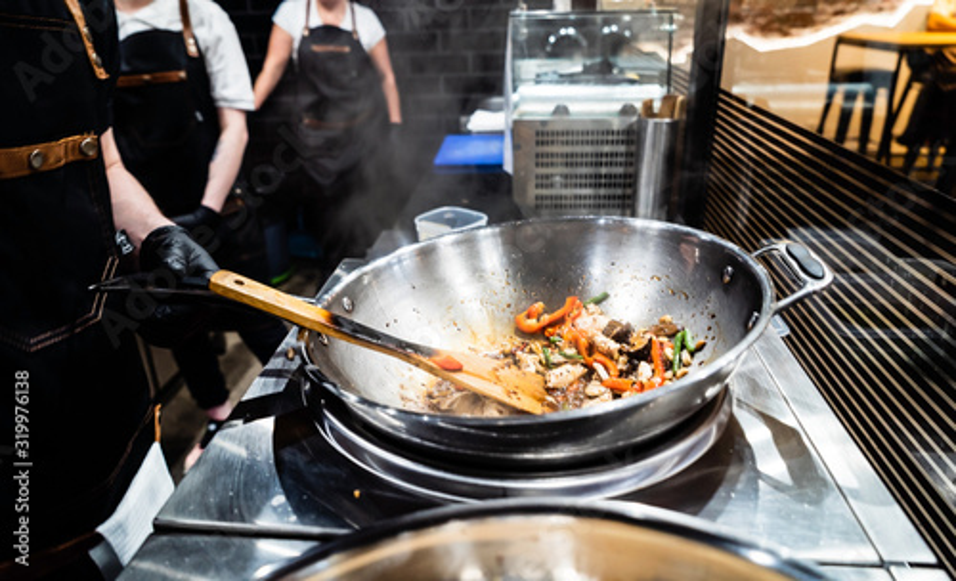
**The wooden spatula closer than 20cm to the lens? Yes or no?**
No.

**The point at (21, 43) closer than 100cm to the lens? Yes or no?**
Yes.

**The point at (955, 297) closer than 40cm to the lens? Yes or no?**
No.

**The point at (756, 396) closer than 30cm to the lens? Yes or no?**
No.

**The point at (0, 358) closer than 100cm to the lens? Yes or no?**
Yes.

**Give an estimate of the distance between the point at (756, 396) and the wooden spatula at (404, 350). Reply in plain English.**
A string stretched from the point at (756, 396) to the wooden spatula at (404, 350) would measure 28.9cm.

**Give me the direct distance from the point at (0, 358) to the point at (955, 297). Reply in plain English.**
The actual distance between the point at (0, 358) and the point at (955, 297) is close to 83.6cm.

